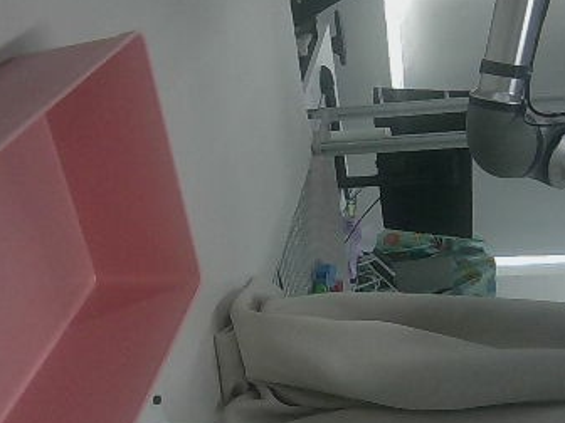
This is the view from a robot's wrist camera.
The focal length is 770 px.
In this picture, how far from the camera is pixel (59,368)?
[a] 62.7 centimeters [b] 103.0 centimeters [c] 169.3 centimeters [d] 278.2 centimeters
a
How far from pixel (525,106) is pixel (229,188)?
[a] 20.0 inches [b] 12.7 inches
a
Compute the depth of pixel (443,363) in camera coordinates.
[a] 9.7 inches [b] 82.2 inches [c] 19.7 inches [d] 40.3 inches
d
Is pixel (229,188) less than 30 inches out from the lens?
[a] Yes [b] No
b
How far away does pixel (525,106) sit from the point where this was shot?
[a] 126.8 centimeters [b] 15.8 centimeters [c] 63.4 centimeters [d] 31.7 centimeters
a
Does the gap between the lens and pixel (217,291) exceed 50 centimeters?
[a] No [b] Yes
b
